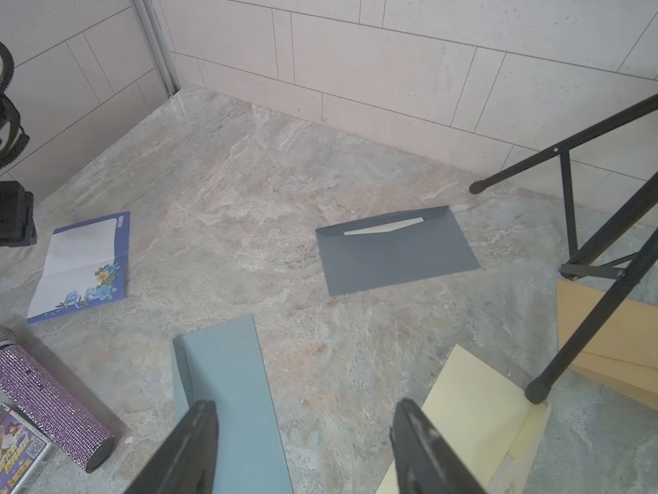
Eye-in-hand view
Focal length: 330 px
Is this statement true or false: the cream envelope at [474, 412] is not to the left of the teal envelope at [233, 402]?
true

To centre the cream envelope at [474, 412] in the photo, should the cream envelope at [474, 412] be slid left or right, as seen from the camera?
left

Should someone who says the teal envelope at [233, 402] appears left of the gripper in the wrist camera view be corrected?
no

